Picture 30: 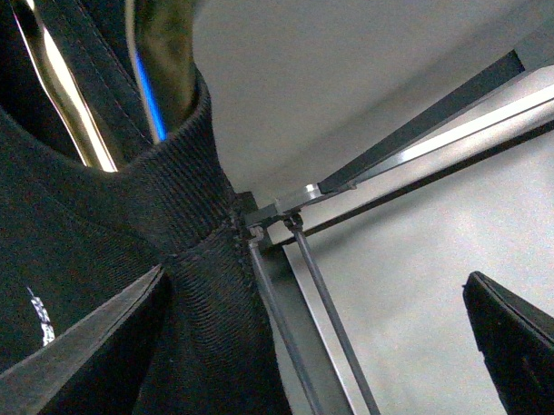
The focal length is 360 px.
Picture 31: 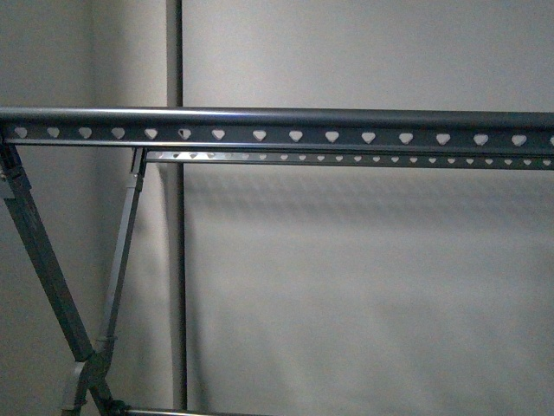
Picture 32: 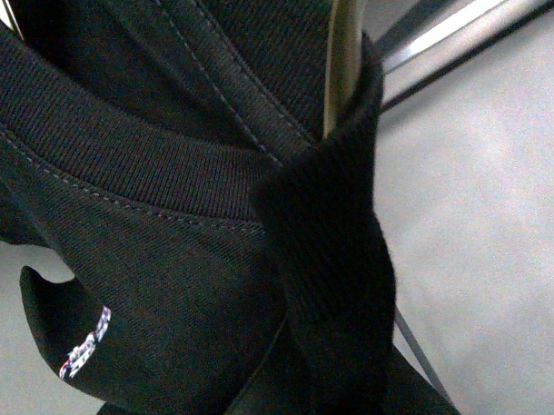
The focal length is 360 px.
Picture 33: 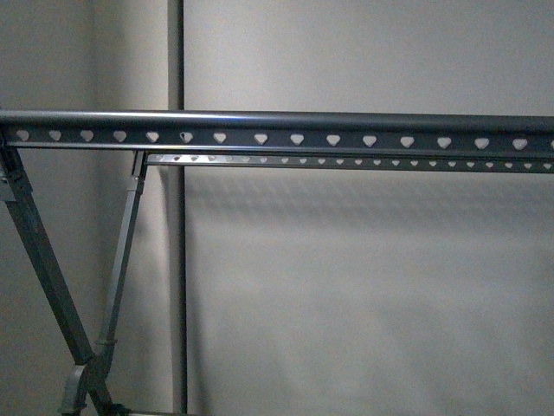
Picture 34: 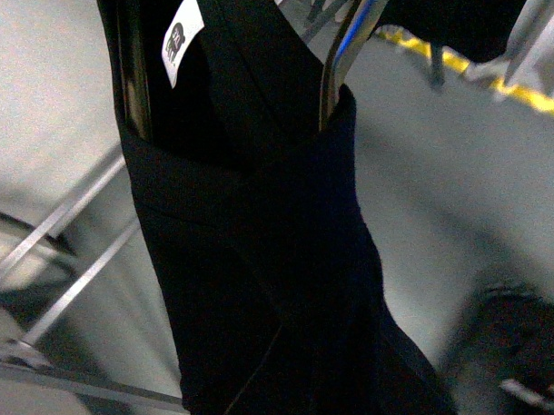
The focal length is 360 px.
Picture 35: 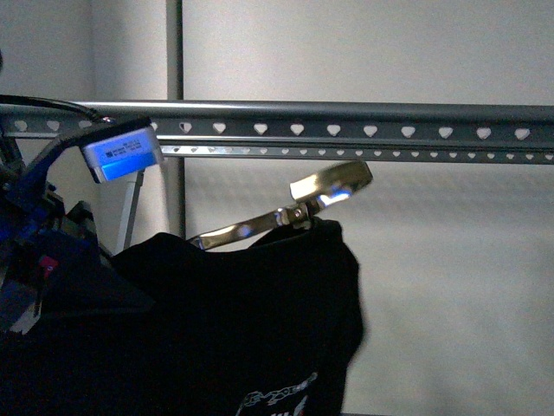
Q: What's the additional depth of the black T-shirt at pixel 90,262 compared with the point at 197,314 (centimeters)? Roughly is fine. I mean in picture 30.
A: ~4 centimeters
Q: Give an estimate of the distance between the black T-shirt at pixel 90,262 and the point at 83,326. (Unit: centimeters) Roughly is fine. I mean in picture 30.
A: ~6 centimeters
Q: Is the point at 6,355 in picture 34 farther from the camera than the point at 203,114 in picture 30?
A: yes
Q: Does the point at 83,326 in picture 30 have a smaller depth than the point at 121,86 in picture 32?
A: yes
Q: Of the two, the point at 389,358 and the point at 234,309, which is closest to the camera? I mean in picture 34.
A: the point at 389,358
